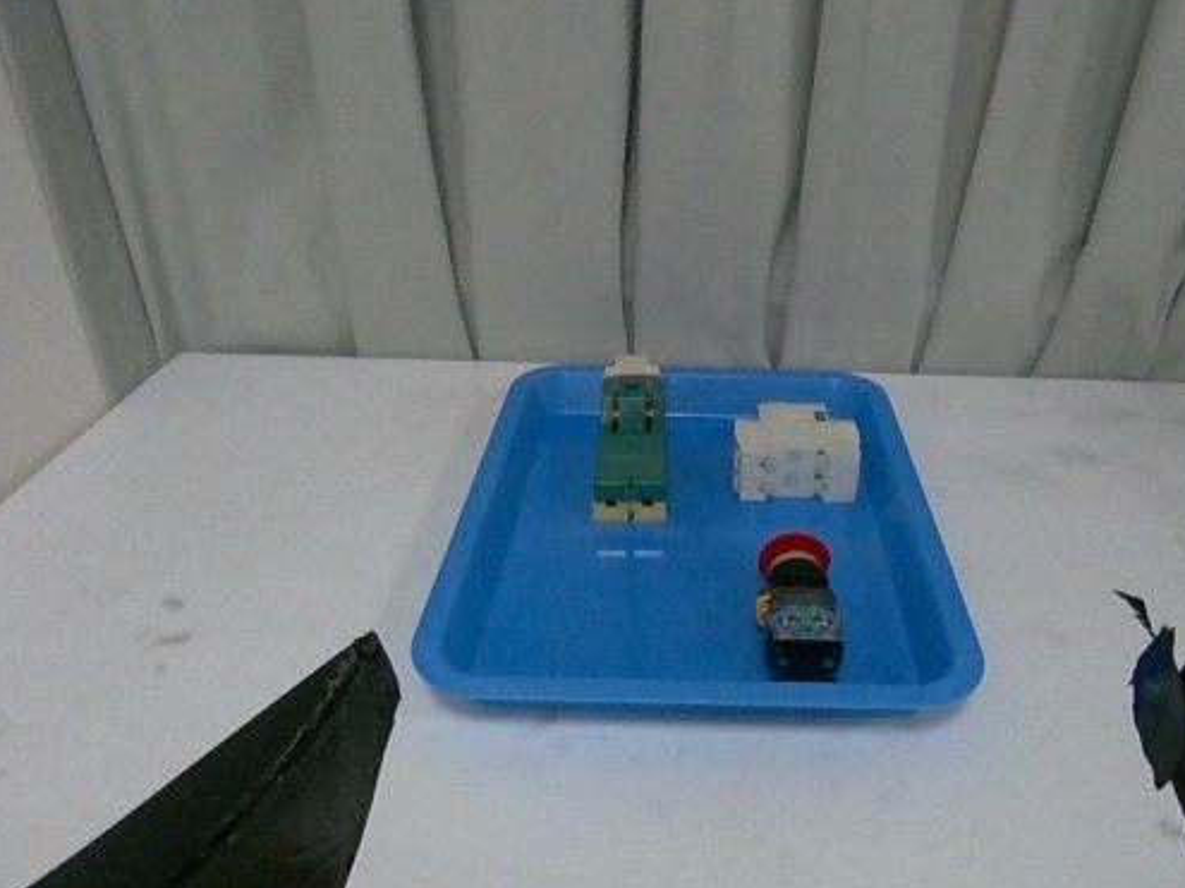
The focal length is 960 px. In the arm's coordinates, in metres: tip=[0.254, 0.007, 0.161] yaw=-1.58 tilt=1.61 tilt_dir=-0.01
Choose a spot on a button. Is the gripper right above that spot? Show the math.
Button: pixel (803, 604)
Spot straight below the gripper: below the picture
Offset right in the picture: about 0.055 m
Offset up in the picture: about 0.292 m
Picture right, in the arm's axes = (cos(yaw), sin(yaw)) = (cos(-1.58), sin(-1.58)) = (-0.009, -1.000)
Picture up, in the arm's axes = (-sin(yaw), cos(yaw)) = (1.000, -0.009)
Move = offset right * picture right + offset up * picture up = 0.055 * (-0.009, -1.000) + 0.292 * (1.000, -0.009) = (0.292, -0.058) m
Goal = tip + move = (0.254, 0.007) + (0.292, -0.058) = (0.546, -0.051) m
Distance to move = sqrt(0.292^2 + (-0.058)^2) = 0.298 m
Lined up (within 0.02 m)? 0.298 >= 0.02, so no
